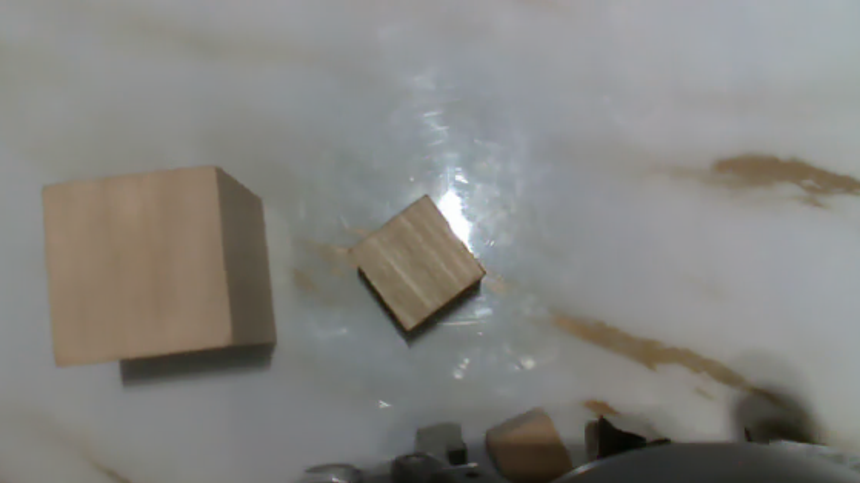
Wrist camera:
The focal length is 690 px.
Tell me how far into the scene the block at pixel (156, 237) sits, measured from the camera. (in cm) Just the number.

18.9

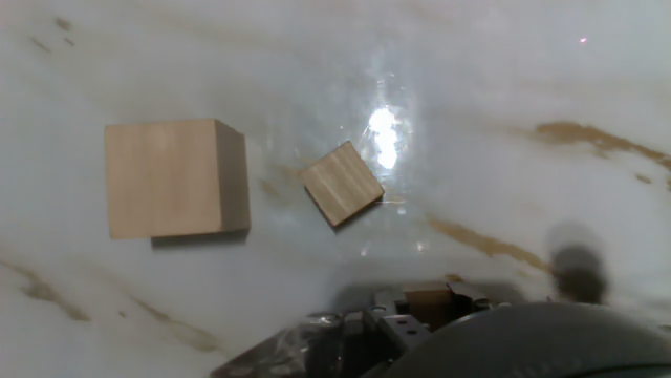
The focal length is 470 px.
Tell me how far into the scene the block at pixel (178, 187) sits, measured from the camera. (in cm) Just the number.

20.3

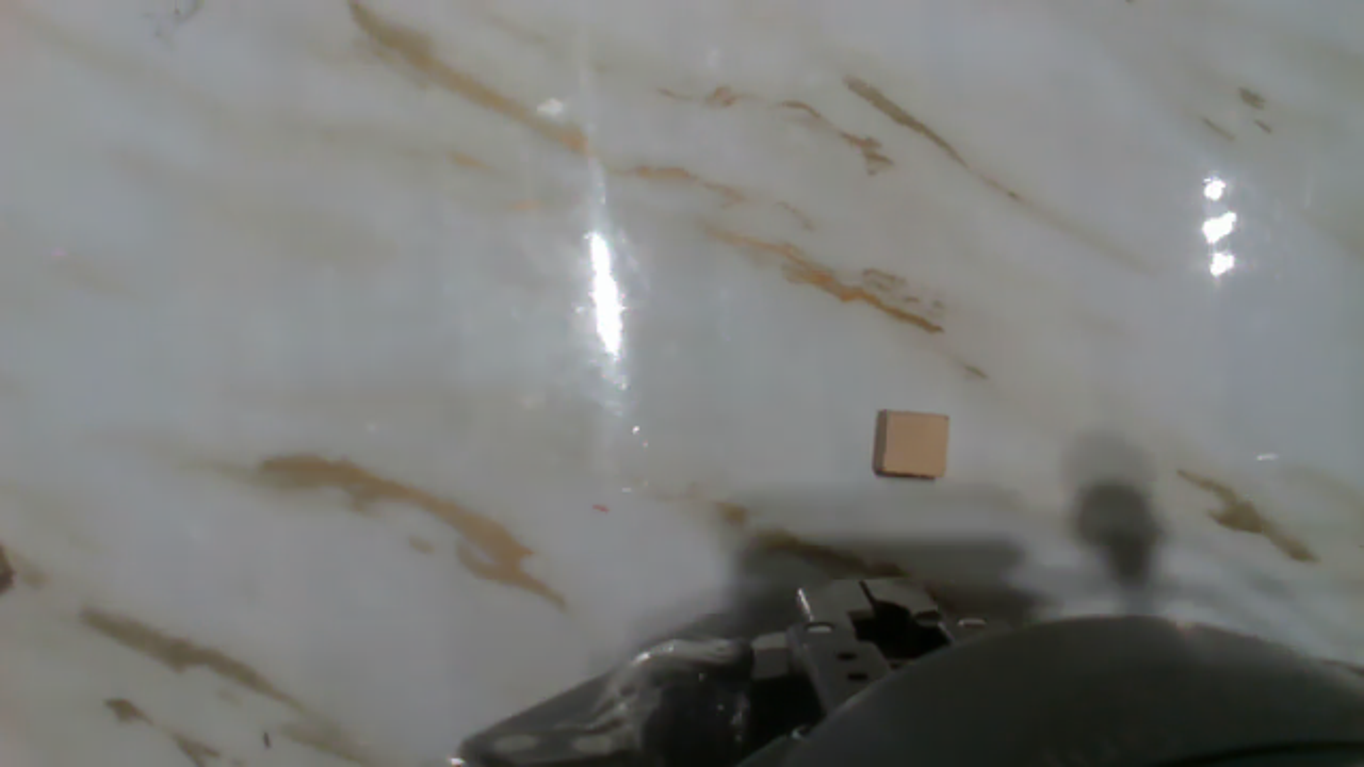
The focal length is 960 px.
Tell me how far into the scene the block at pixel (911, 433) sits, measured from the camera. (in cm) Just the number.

31.0

